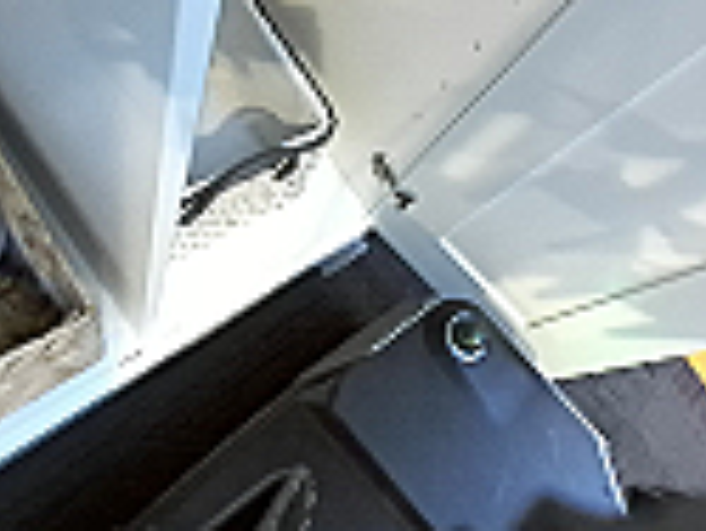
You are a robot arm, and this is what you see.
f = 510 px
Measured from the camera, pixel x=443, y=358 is 594 millimeters away.
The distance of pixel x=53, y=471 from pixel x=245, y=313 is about 321 millimeters.
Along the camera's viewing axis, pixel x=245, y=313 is 805 millimeters out.
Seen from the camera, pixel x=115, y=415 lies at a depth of 687 millimeters.
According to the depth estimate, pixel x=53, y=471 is 638 millimeters from the camera.
